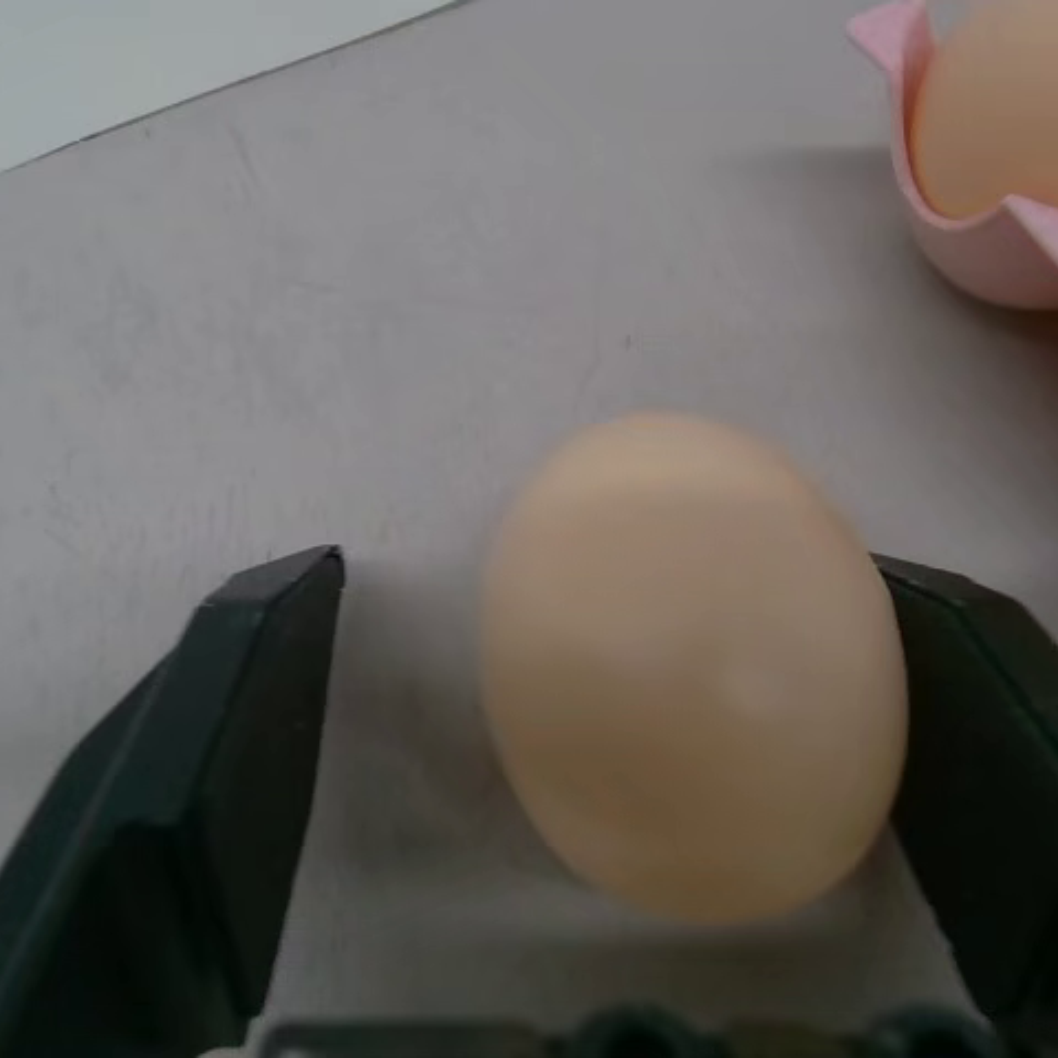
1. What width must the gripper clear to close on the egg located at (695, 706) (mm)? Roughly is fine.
38 millimetres.
